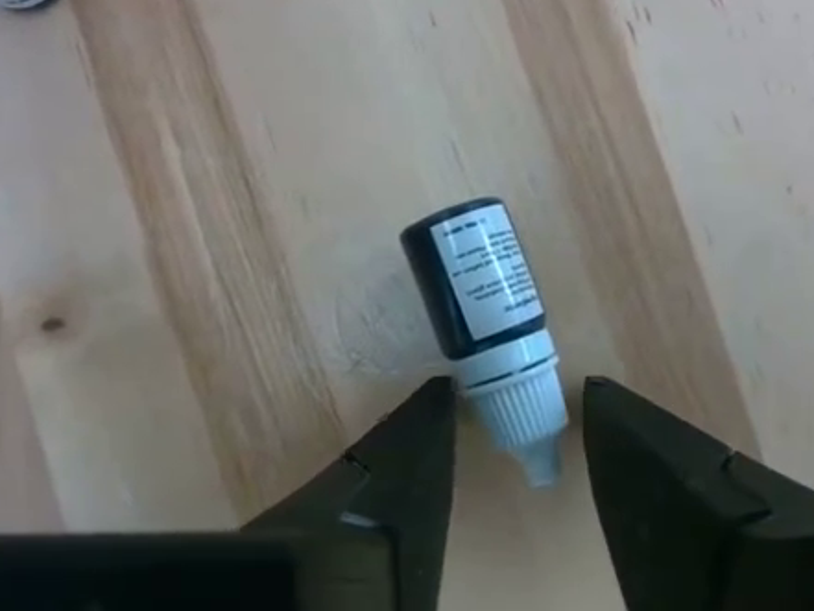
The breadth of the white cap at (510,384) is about 1.3 centimeters.
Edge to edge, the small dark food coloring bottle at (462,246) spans 1.6 centimeters.
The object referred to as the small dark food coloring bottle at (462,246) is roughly 5.0 centimeters long.
